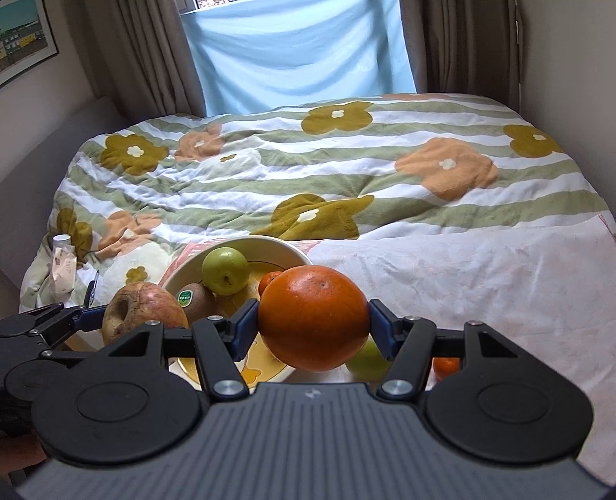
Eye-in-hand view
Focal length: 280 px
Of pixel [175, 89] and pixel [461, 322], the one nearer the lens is pixel [461, 322].
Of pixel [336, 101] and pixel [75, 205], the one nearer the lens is pixel [75, 205].
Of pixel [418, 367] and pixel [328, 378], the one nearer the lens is pixel [418, 367].
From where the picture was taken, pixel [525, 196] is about fifty-six centimetres away.
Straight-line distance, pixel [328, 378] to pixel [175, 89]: one hundred fifty-eight centimetres.
